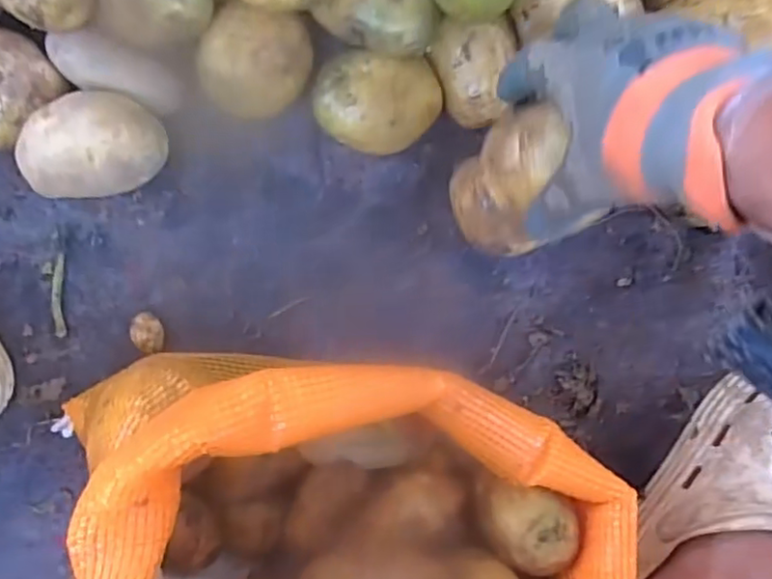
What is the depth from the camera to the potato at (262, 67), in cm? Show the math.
Opposite edges: (240, 1), (240, 118)
Physical span parallel to the image plane ≈ 8.2 cm
Span in the image = 118 - 1 = 117 px
Focal length ≈ 610 px
Depth = focal length × physical span / span in the image = 610 × 8.2 / 117 = 42.8 cm
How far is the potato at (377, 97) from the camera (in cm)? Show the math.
Opposite edges: (311, 103), (443, 103)
Physical span parallel to the image plane ≈ 9.6 cm
Span in the image = 443 - 311 = 132 px
Depth = focal length × physical span / span in the image = 610 × 9.6 / 132 = 44.4 cm
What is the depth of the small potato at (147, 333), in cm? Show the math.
Opposite edges: (146, 311), (146, 354)
Physical span parallel to the image plane ≈ 3.2 cm
Span in the image = 354 - 311 = 43 px
Depth = focal length × physical span / span in the image = 610 × 3.2 / 43 = 45.4 cm
